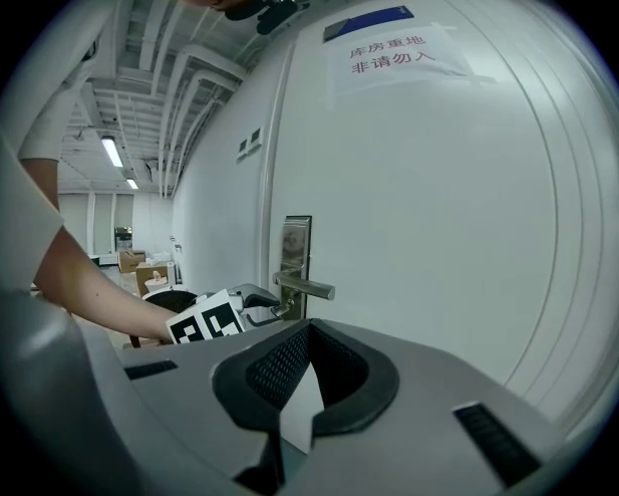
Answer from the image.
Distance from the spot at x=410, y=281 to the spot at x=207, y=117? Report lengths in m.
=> approximately 2.217 m
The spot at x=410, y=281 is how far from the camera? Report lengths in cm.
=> approximately 20.2 cm
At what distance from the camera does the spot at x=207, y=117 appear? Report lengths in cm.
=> approximately 117.0 cm
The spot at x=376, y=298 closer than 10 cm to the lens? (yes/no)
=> no
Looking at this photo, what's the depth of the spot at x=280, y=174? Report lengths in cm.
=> approximately 35.1 cm
